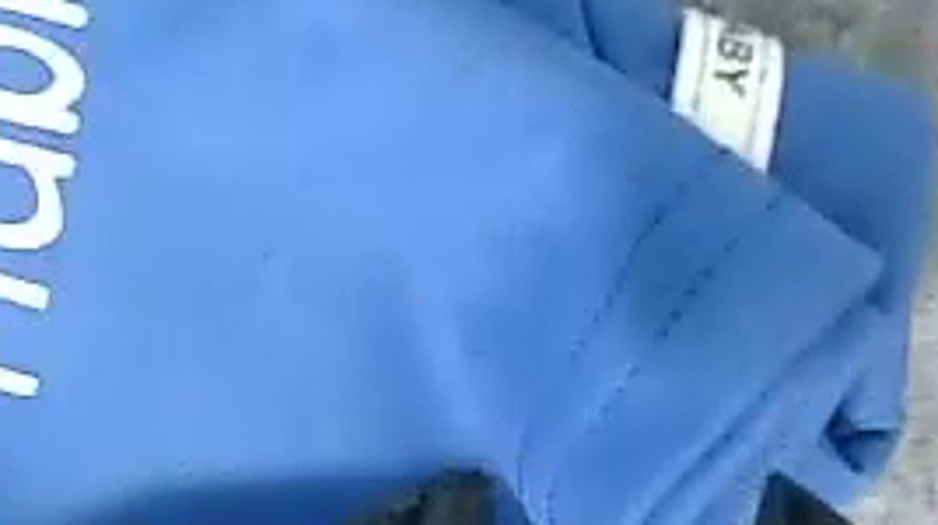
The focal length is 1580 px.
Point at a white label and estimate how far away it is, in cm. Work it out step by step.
Position in the image: (729, 75)
Edge pixels: (719, 141), (737, 27)
Size in pixels = sqrt((737 - 719)**2 + (141 - 27)**2) = 115 px
True size ~ 1.1 cm
Depth = focal length * true size / size in pixels = 1580 * 1.1 / 115 = 15.1 cm
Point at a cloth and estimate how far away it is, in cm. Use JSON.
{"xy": [22, 180], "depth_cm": 14.2}
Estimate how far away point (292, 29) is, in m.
0.14
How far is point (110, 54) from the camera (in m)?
0.14
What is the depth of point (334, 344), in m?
0.15
